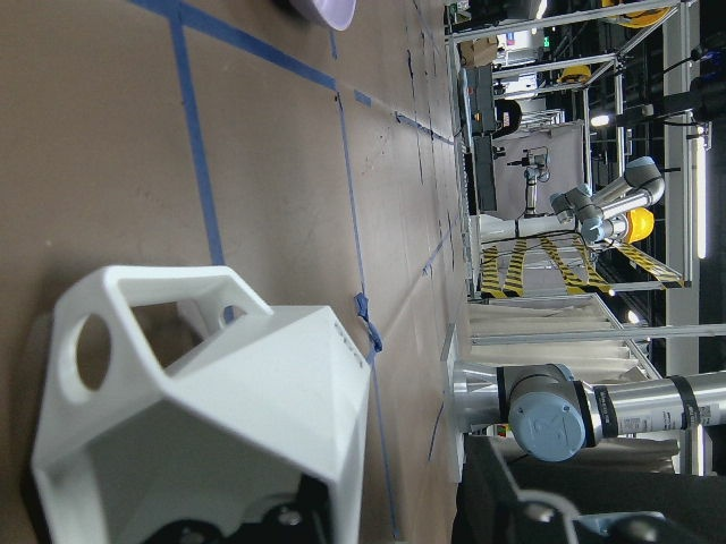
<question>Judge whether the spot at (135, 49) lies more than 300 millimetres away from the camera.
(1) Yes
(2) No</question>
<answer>(2)</answer>
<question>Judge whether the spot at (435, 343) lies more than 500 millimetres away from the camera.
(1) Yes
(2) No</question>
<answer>(1)</answer>
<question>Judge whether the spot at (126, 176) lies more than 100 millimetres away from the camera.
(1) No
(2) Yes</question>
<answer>(2)</answer>
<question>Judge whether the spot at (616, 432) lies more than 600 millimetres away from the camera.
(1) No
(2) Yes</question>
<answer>(2)</answer>
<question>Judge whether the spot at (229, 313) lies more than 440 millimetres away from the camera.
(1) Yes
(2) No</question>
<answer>(2)</answer>
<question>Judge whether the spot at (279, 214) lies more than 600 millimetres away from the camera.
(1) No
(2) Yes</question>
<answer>(1)</answer>
